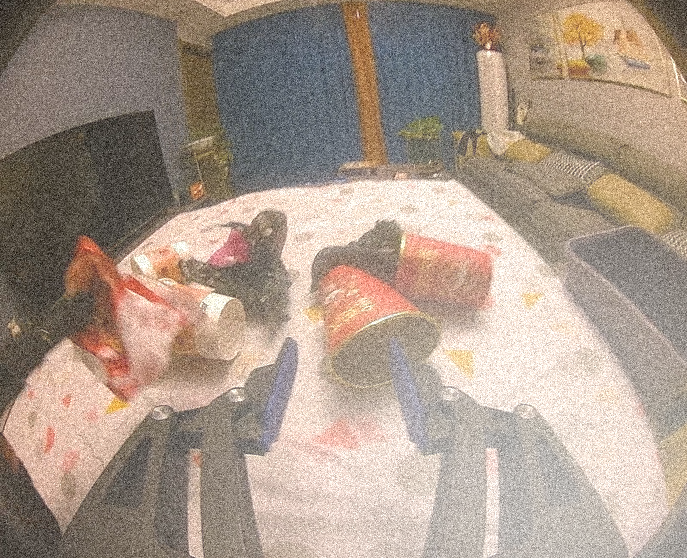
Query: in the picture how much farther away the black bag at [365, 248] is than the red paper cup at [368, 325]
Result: around 0.08 m
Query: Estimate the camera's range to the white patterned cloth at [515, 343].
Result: around 0.18 m
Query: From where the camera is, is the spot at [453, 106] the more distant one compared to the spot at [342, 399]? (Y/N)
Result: Y
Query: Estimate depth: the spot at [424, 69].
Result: around 2.28 m
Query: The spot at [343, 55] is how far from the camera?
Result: around 2.25 m
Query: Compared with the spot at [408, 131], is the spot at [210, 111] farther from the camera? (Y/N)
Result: Y
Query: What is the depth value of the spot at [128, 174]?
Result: around 1.25 m
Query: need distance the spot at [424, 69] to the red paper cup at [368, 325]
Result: around 3.43 m
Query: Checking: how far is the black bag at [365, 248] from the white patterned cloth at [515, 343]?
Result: around 0.16 m
